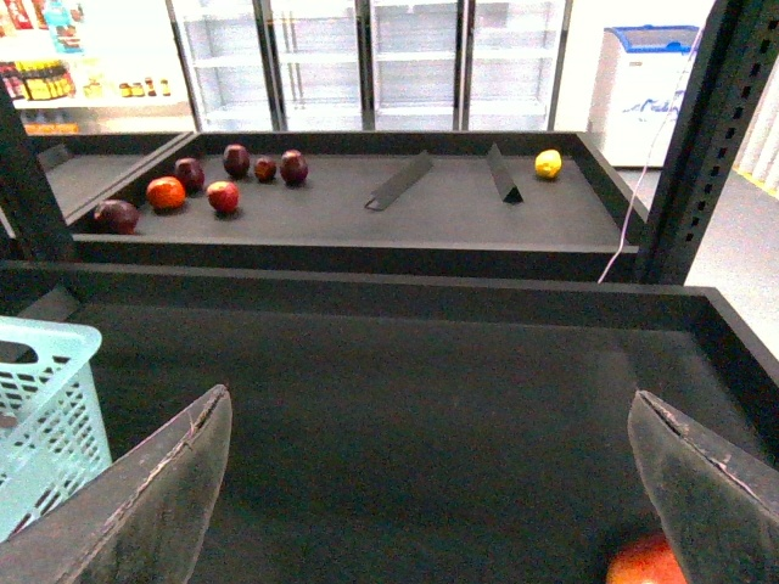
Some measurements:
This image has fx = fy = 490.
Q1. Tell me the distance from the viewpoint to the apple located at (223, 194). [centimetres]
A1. 107.5 centimetres.

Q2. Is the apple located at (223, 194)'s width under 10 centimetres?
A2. Yes.

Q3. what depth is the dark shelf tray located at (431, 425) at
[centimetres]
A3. 60.3 centimetres.

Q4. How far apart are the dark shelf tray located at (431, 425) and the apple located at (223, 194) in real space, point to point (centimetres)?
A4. 74.3 centimetres.

